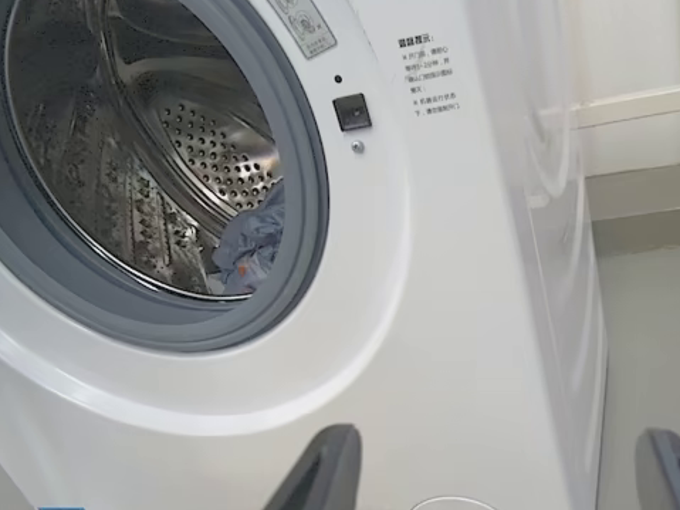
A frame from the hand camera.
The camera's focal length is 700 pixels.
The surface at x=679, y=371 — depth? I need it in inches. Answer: 32.4 in.
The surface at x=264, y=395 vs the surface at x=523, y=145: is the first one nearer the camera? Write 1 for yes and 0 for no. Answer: 0
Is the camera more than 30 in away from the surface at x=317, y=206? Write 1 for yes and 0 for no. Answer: 0
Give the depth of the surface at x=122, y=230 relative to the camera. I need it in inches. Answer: 31.9 in.
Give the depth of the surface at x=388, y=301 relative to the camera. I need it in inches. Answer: 20.2 in.
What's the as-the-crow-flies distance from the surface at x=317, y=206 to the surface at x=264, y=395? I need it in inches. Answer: 7.3 in.
